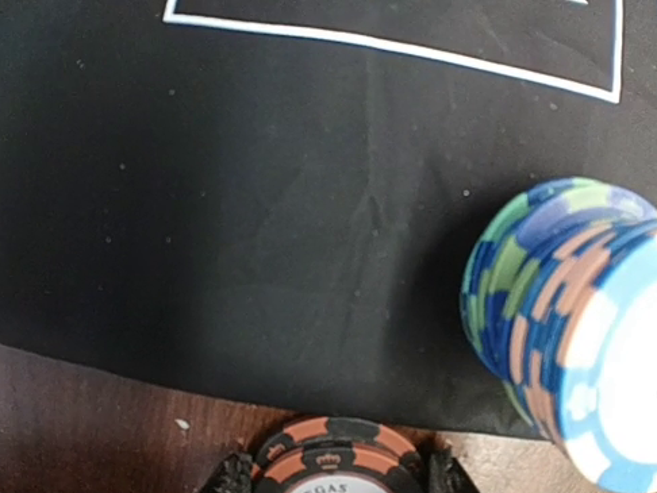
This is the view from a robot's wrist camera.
[INFO] the spot at pixel 398,53 to the spot at pixel 434,468 straight line (inches): 3.3
[INFO] dist the spot at pixel 96,181 to the spot at pixel 371,404 (inches): 2.8
[INFO] the spot at pixel 631,249 ↔ the spot at pixel 349,227 distance (inches): 2.0
